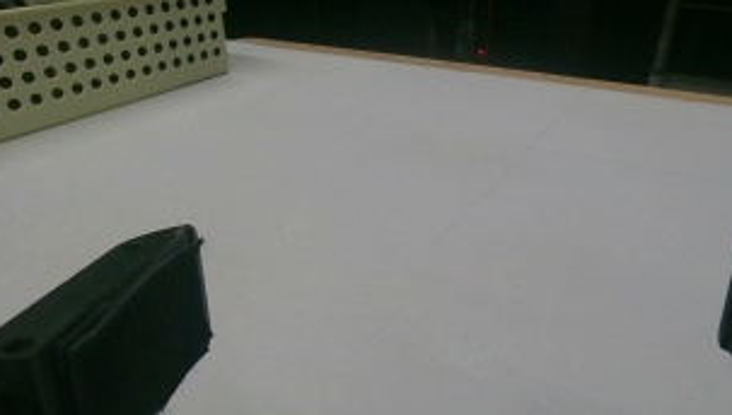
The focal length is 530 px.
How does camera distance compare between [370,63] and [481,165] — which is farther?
[370,63]

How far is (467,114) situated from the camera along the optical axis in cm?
39.6

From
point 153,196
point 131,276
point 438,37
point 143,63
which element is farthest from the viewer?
point 438,37

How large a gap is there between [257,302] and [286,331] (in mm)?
23

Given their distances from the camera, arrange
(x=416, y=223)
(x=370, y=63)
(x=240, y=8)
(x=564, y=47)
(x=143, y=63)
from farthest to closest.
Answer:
(x=564, y=47), (x=240, y=8), (x=370, y=63), (x=143, y=63), (x=416, y=223)

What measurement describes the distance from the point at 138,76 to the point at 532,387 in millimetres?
416

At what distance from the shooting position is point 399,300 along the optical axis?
0.209 metres

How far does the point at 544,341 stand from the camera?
0.601 feet

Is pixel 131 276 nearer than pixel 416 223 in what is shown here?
Yes

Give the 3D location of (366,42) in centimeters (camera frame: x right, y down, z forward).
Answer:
(0.5, -49.9, 161.3)

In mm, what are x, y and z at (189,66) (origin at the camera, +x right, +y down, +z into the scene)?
(-157, -127, 496)

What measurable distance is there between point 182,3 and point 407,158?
0.276m

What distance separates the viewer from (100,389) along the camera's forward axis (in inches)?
2.56

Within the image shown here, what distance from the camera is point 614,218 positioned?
0.254 metres

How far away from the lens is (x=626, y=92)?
426 mm

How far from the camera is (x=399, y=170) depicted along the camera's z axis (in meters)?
0.316

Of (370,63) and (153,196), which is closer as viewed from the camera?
(153,196)

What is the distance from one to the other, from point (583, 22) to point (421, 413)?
1592mm

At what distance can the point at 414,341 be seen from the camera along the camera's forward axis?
0.619ft

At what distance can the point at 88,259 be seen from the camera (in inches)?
9.91

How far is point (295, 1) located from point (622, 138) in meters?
1.227

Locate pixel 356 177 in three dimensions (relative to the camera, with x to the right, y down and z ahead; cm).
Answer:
(-0.5, -1.7, 31.1)

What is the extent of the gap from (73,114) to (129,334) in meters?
0.414
